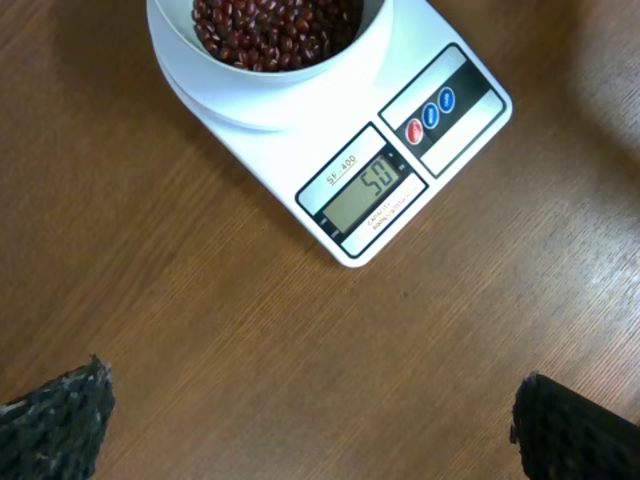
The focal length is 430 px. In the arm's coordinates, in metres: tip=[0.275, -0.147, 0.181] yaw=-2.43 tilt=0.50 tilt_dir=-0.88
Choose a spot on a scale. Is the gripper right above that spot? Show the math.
Scale: pixel (354, 140)
Spot straight below the gripper: (315, 303)
Error right in the image ≈ 0.023 m
Error up in the image ≈ 0.103 m
Image right, in the arm's axes = (cos(yaw), sin(yaw)) = (cos(-2.43), sin(-2.43)) = (-0.757, -0.653)
Image up, in the arm's axes = (-sin(yaw), cos(yaw)) = (0.653, -0.757)
Move = error right × image right + error up × image up = 0.023 × (-0.757, -0.653) + 0.103 × (0.653, -0.757) = (0.050, -0.093) m
Goal = tip + move = (0.275, -0.147) + (0.050, -0.093) = (0.325, -0.240) m
Length of the move = √(0.050² + (-0.093)²) = 0.106 m
Lined up (within 0.02 m)? 0.106 ≥ 0.02, so no
